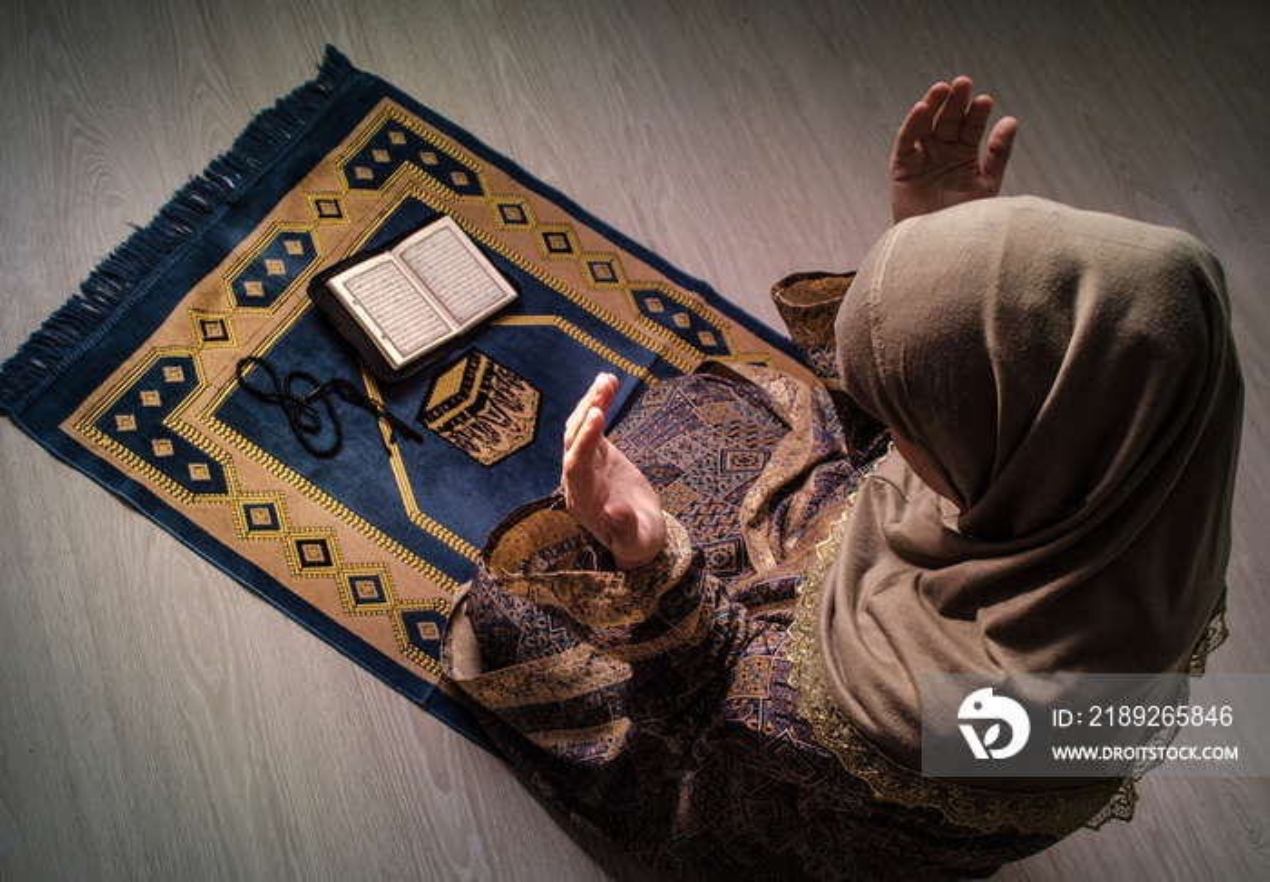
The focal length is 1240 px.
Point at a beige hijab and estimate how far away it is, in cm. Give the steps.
Pixel: (1031, 454)
Opposite edges: (917, 764), (1102, 215)
Size in pixels = sqrt((1102 - 917)^2 + (764 - 215)^2) = 579 px
True size: about 37.9 cm
Depth = focal length * true size / size in pixels = 1240 * 37.9 / 579 = 81.2 cm
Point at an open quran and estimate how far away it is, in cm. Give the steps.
Pixel: (412, 296)
Opposite edges: (332, 322), (498, 269)
Size in pixels = sqrt((498 - 332)^2 + (322 - 269)^2) = 174 px
True size: about 19.8 cm
Depth = focal length * true size / size in pixels = 1240 * 19.8 / 174 = 141.1 cm
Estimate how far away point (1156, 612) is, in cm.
81.4
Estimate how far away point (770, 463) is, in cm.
117.7
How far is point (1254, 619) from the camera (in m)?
1.44
